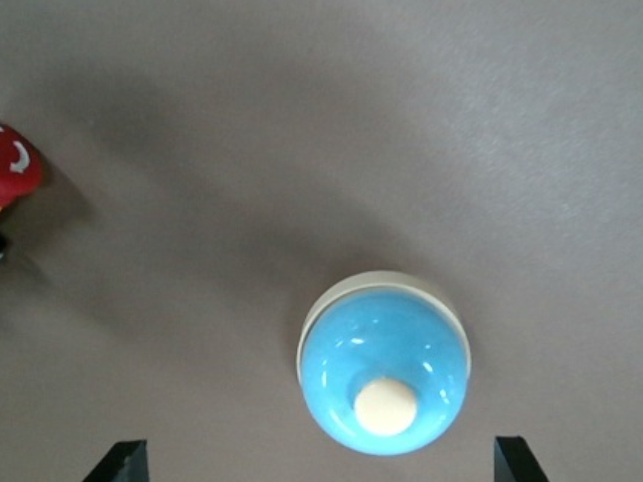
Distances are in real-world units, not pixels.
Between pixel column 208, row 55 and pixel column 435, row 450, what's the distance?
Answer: about 172 millimeters
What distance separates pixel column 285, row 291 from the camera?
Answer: about 220 millimeters
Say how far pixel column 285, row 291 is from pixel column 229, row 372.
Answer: about 40 millimeters
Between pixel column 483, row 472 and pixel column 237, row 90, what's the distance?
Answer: about 175 millimeters
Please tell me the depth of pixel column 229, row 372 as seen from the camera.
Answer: about 230 millimeters
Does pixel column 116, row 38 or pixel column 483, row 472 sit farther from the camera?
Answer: pixel column 483, row 472
